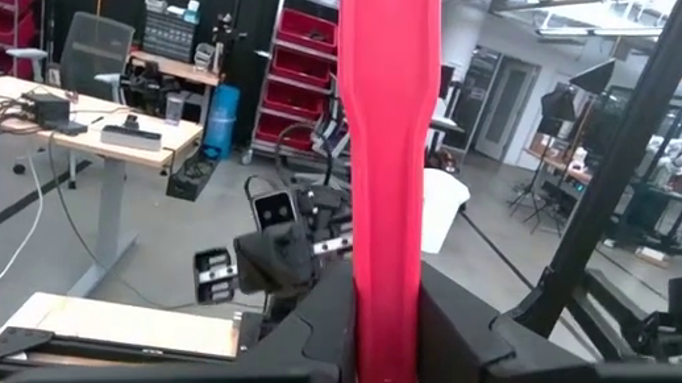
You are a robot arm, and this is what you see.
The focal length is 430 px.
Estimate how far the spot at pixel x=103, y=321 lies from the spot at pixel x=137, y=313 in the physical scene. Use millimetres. It's about 53 mm.
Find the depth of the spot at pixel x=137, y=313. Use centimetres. It's roughly 70.7 cm from the lens.
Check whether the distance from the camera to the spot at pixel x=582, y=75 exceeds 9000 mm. No
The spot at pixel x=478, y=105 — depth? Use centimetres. Looks like 559.4 cm.
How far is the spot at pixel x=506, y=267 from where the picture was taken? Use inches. The spot at pixel x=506, y=267 sits about 141.3 in away.
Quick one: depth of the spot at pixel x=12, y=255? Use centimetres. Somewhere near 207.9 cm.
